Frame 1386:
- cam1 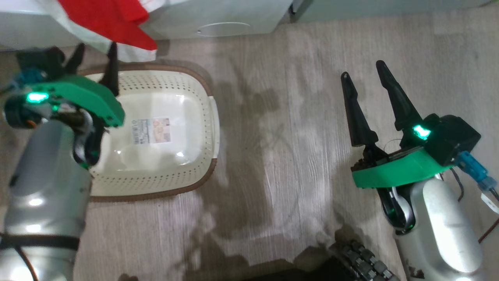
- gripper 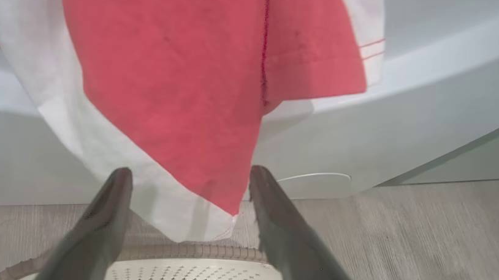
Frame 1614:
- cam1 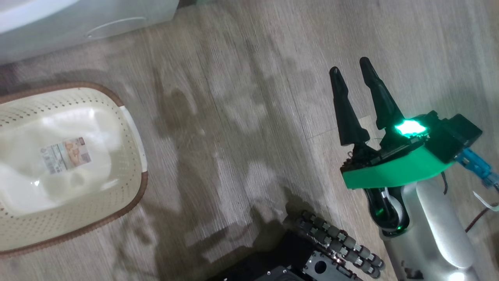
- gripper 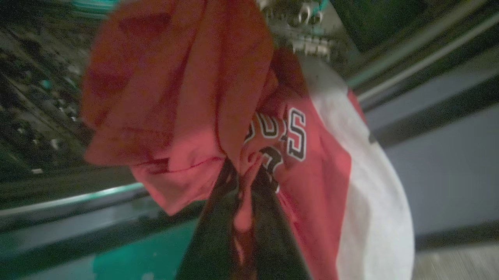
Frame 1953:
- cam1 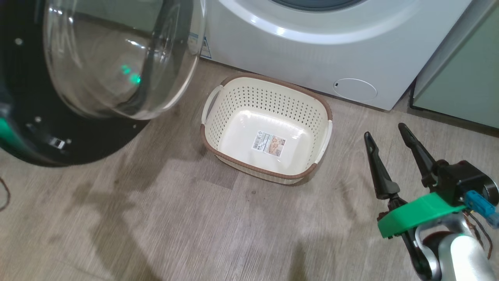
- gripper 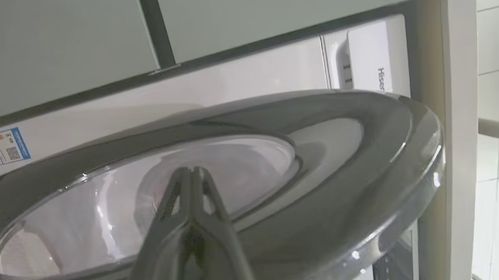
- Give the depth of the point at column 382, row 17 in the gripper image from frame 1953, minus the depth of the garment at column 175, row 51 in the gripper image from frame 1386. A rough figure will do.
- 364 mm.
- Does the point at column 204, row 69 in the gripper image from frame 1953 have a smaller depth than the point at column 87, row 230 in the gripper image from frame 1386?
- Nope.
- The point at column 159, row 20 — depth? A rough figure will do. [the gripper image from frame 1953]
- 470 mm.
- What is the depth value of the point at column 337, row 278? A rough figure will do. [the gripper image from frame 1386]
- 67 mm.
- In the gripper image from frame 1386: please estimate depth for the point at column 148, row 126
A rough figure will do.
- 129 mm.
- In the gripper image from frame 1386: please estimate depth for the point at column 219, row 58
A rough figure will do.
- 117 mm.
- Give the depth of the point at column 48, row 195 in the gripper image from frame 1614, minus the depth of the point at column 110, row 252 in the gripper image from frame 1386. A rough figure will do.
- 36 mm.
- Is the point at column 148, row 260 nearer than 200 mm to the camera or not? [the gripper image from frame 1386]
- Nope.
